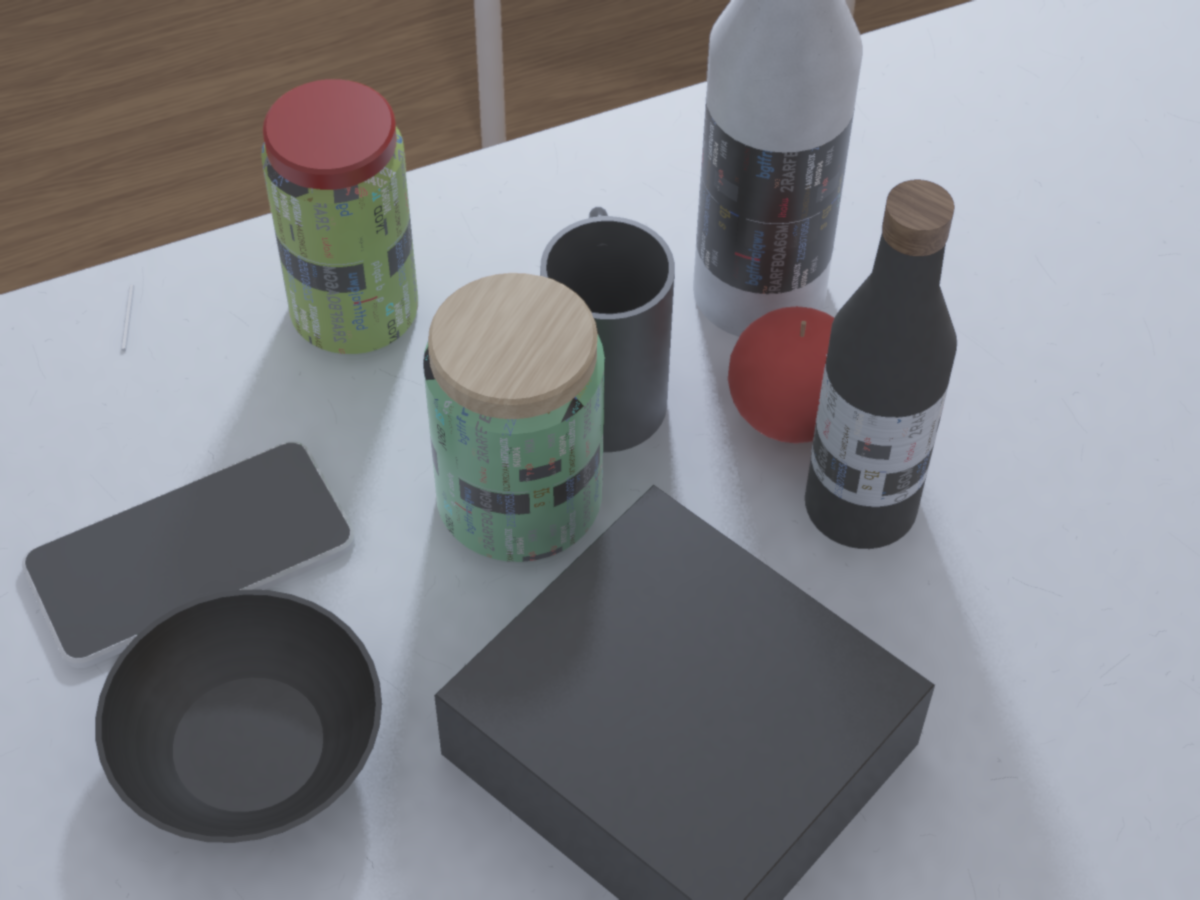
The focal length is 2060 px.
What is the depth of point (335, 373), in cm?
113.2
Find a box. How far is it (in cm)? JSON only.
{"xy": [681, 714], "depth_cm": 94.3}
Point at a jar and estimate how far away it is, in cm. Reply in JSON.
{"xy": [515, 415], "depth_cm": 95.8}
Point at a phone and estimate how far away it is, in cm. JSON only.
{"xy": [186, 550], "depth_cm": 105.4}
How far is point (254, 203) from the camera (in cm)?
237.1
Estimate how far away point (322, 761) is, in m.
0.988
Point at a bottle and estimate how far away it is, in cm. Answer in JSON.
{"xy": [885, 379], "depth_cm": 95.4}
